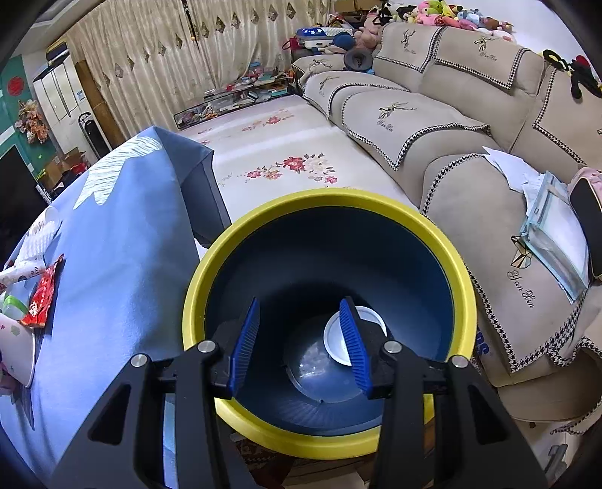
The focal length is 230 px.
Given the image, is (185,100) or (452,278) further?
(185,100)

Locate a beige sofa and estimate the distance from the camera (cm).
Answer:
[433, 124], 67.1 cm

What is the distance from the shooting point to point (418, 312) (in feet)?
0.66

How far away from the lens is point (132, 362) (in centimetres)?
6.0

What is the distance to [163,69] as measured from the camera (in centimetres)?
164.0

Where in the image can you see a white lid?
(338,339)

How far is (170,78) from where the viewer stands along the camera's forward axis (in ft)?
5.80

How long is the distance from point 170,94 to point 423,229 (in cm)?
287.9

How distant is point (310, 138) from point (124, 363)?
1.38 metres

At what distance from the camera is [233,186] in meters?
1.08

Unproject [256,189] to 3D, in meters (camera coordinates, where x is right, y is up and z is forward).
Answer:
(-0.194, 0.262, 1.032)

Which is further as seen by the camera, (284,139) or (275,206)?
(284,139)

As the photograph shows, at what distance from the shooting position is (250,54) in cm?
185.1

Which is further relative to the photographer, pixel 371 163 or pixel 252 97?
pixel 252 97

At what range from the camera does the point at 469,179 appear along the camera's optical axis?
50.9 centimetres

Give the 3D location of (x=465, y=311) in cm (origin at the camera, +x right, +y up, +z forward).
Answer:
(12.1, -4.8, 13.1)

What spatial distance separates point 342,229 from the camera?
24.1cm

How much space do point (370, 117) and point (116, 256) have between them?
1.04 meters

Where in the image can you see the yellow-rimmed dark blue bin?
(327,312)

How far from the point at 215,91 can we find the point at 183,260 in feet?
8.62
